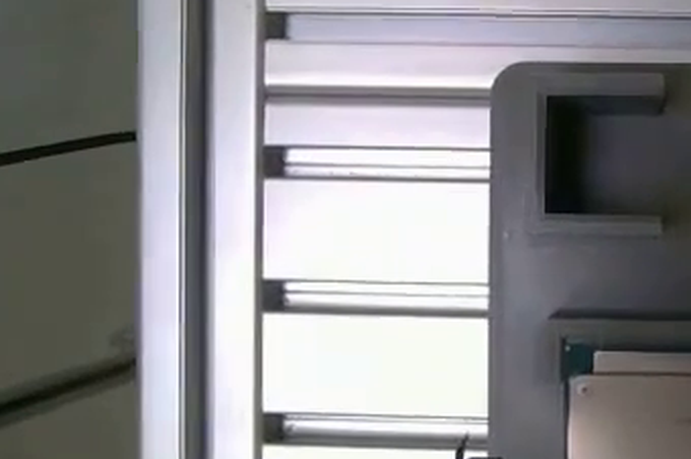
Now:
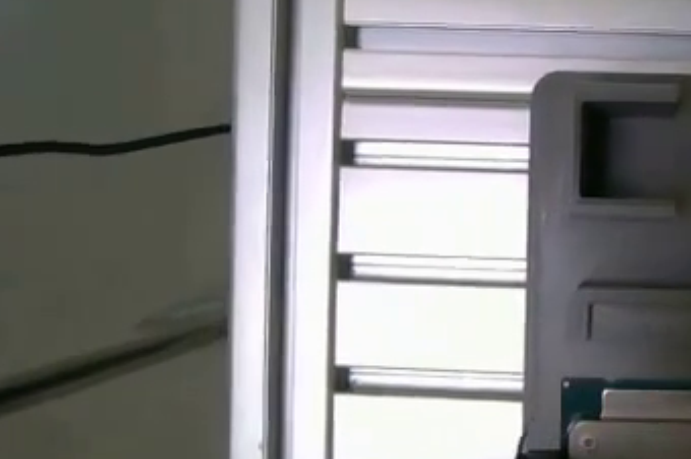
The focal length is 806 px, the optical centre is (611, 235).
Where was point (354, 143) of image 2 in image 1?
[282, 150]
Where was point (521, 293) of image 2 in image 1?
[484, 324]
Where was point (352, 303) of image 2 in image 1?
[284, 339]
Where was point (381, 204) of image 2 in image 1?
[316, 221]
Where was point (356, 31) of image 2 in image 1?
[282, 19]
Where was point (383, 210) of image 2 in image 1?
[319, 228]
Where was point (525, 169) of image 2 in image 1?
[486, 178]
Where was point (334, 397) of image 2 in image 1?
[263, 449]
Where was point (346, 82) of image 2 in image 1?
[270, 79]
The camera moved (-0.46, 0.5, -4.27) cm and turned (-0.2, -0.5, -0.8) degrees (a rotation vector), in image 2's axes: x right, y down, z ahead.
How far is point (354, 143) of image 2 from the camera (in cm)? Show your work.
In image 1: (282, 150)
Lens distortion: small
Without the rotation = (282, 150) rotated by (0.2, 0.5, 0.8) degrees = (291, 143)
Parallax in x = 291 - 354 = -63 px
Pixels from centre = 291 - 611 = -320 px
Depth = (focal length * move right - pixels from centre * move ahead) / parallax = (806 * (-0.46) - (-320) * (-4.27)) / (-63) = (-370.76 - 1366.4) / (-63) = -1737.16 / (-63) = 27.6 cm
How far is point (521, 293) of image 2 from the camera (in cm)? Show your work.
In image 1: (484, 324)
Lens distortion: small
Without the rotation = (484, 324) rotated by (0.2, 0.5, 0.8) degrees = (490, 319)
Parallax in x = 490 - 521 = -31 px
Pixels from centre = 490 - 611 = -121 px
Depth = (focal length * move right - pixels from centre * move ahead) / parallax = (806 * (-0.46) - (-121) * (-4.27)) / (-31) = (-370.76 - 516.67) / (-31) = -887.43 / (-31) = 28.6 cm
